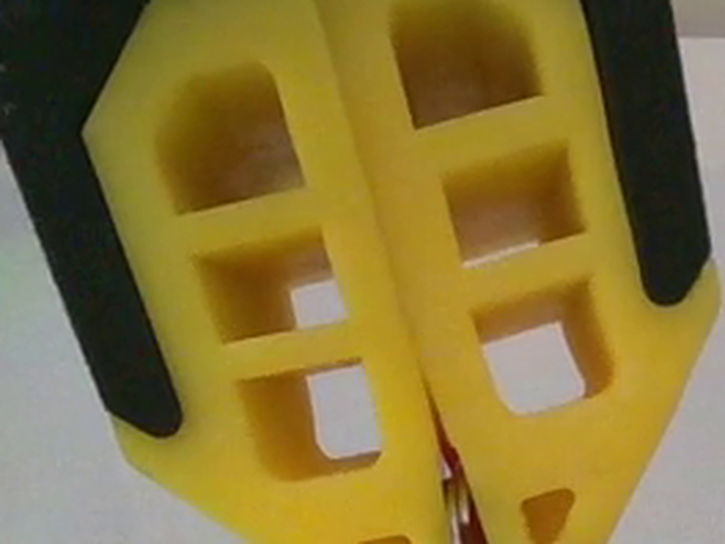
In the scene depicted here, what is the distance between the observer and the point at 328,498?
0.089 meters

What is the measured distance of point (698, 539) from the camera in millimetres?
300

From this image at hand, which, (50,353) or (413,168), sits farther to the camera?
(50,353)

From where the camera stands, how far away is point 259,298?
92 millimetres

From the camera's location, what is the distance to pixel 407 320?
8.6 centimetres

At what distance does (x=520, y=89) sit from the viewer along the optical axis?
3.47 inches

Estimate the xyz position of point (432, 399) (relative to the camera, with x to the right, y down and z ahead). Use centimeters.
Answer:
(0.6, 1.1, 8.8)

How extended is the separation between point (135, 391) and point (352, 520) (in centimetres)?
2.0

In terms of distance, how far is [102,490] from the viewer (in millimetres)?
326

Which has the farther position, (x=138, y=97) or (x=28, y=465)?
(x=28, y=465)

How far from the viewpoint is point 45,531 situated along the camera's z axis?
0.313 metres

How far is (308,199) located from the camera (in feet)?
0.275

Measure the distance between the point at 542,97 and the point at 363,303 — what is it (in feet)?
0.069

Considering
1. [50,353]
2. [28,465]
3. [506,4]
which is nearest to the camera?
[506,4]

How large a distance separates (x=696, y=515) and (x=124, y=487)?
170 millimetres

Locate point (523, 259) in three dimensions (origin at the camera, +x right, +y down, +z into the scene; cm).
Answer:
(1.3, -0.1, 8.5)

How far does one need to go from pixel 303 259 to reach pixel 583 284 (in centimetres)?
2.3

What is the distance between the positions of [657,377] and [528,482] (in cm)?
1.4

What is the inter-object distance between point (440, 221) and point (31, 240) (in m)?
0.386

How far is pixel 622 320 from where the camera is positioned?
0.086 m

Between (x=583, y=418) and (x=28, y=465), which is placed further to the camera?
(x=28, y=465)

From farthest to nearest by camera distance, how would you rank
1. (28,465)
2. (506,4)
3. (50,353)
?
1. (50,353)
2. (28,465)
3. (506,4)

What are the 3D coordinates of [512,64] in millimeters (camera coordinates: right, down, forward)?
(12, -17, 87)
